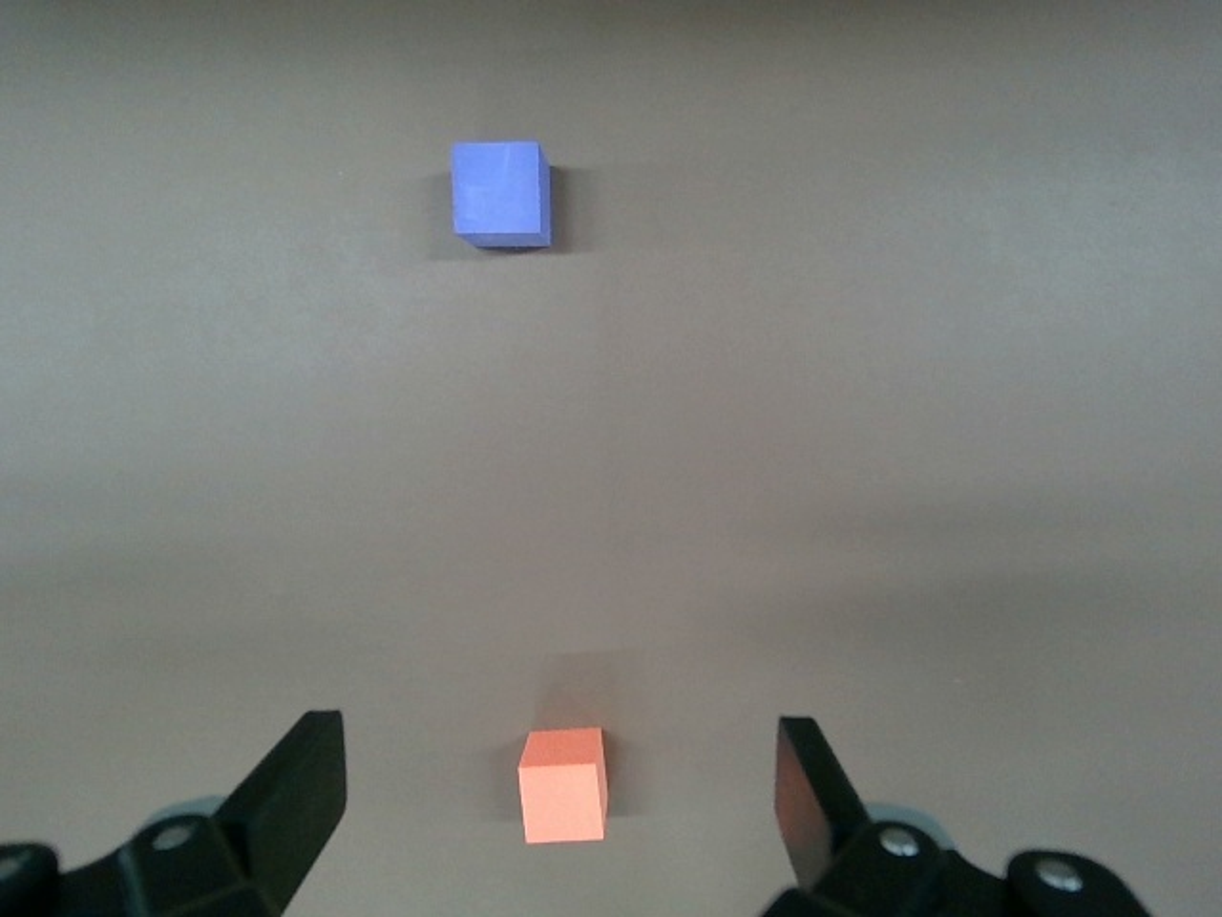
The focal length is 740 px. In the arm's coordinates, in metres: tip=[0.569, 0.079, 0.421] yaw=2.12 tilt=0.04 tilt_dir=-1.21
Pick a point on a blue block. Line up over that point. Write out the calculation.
Blue block: pixel (503, 180)
Going straight down, the gripper lands at: (620, 479)
Error right in the image ≈ -0.075 m
Error up in the image ≈ 0.213 m
Image right, in the arm's axes = (cos(yaw), sin(yaw)) = (cos(2.12), sin(2.12)) = (-0.522, 0.853)
Image up, in the arm's axes = (-sin(yaw), cos(yaw)) = (-0.853, -0.522)
Move = error right × image right + error up × image up = -0.075 × (-0.522, 0.853) + 0.213 × (-0.853, -0.522) = (-0.143, -0.175) m
New position = tip + move = (0.569, 0.079) + (-0.143, -0.175) = (0.426, -0.096) m
Distance to move = √((-0.143)² + (-0.175)²) = 0.226 m
Lined up before the move (within 0.02 m)? 0.226 ≥ 0.02, so no
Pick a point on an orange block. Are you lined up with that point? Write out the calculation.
Orange block: pixel (562, 768)
Going straight down, the gripper lands at: (620, 479)
Error right in the image ≈ -0.047 m
Error up in the image ≈ -0.216 m
Image right, in the arm's axes = (cos(yaw), sin(yaw)) = (cos(2.12), sin(2.12)) = (-0.522, 0.853)
Image up, in the arm's axes = (-sin(yaw), cos(yaw)) = (-0.853, -0.522)
Move = error right × image right + error up × image up = -0.047 × (-0.522, 0.853) + (-0.216) × (-0.853, -0.522) = (0.209, 0.073) m
New position = tip + move = (0.569, 0.079) + (0.209, 0.073) = (0.778, 0.152) m
Distance to move = √(0.209² + 0.073²) = 0.221 m
Lined up (within 0.02 m)? 0.221 ≥ 0.02, so no
